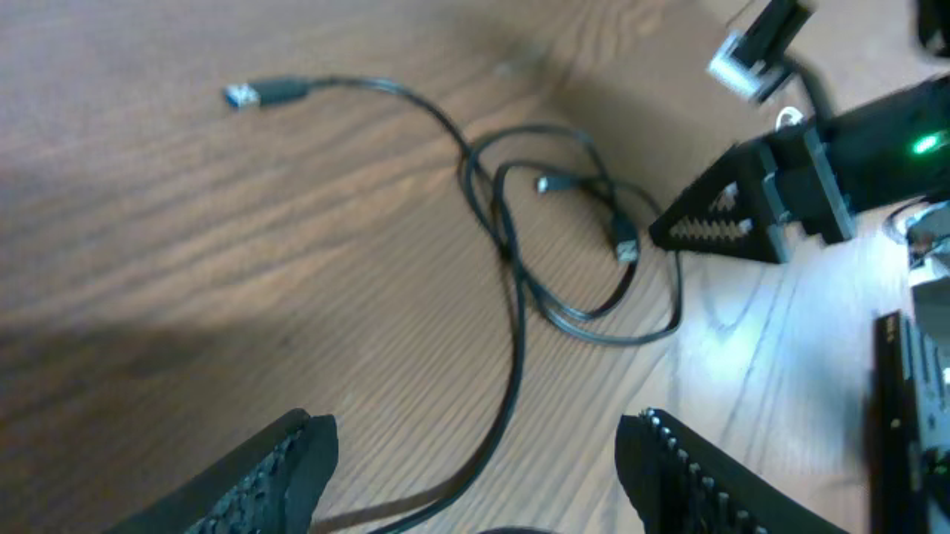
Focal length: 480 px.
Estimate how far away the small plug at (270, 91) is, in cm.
26.0
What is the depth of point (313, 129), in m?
0.263
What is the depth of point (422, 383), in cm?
22.4
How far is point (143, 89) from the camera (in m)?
0.226
